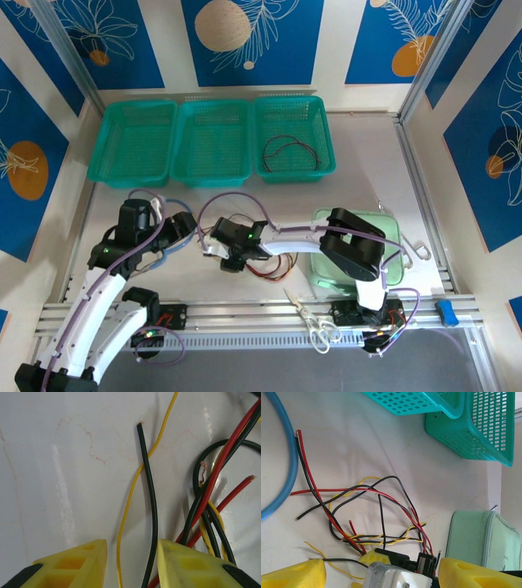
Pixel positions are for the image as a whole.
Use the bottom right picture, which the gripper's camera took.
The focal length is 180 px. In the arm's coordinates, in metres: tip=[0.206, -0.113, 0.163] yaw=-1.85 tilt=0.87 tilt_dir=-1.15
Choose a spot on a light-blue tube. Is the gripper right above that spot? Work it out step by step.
Light-blue tube: at (293, 451)
Where the gripper would land: (294, 538)
Error right in the picture: about -0.005 m
Error up in the picture: about 0.101 m
Picture right, in the arm's axes = (cos(yaw), sin(yaw)) = (cos(-1.85), sin(-1.85)) = (-0.276, -0.961)
Picture up, in the arm's axes = (-sin(yaw), cos(yaw)) = (0.961, -0.276)
Move = error right * picture right + error up * picture up = -0.005 * (-0.276, -0.961) + 0.101 * (0.961, -0.276) = (0.098, -0.023) m
Target = tip + move = (0.206, -0.113) + (0.098, -0.023) = (0.304, -0.136) m
Distance to move = sqrt(0.098^2 + (-0.023)^2) = 0.101 m
Lined up (within 0.02 m)? 0.101 >= 0.02, so no
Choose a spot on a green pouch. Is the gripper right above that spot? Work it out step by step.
Green pouch: at (480, 537)
Where the gripper would land: (294, 538)
Error right in the picture: about 0.346 m
Error up in the picture: about -0.027 m
Picture right, in the arm's axes = (cos(yaw), sin(yaw)) = (cos(-1.85), sin(-1.85)) = (-0.276, -0.961)
Picture up, in the arm's axes = (-sin(yaw), cos(yaw)) = (0.961, -0.276)
Move = error right * picture right + error up * picture up = 0.346 * (-0.276, -0.961) + (-0.027) * (0.961, -0.276) = (-0.121, -0.325) m
Target = tip + move = (0.206, -0.113) + (-0.121, -0.325) = (0.085, -0.438) m
Distance to move = sqrt((-0.121)^2 + (-0.325)^2) = 0.347 m
Lined up (within 0.02 m)? 0.347 >= 0.02, so no
